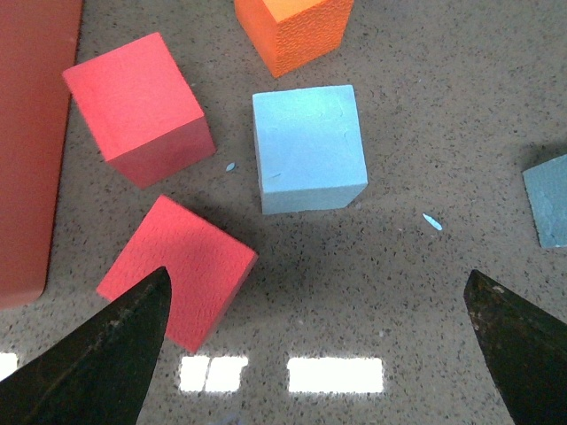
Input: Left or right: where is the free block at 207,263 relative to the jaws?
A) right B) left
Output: B)
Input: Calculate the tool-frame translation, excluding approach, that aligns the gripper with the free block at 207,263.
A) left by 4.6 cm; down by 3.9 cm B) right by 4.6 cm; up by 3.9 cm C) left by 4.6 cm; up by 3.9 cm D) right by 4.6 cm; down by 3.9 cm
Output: A)
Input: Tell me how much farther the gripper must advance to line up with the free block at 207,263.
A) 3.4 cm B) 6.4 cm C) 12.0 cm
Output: B)
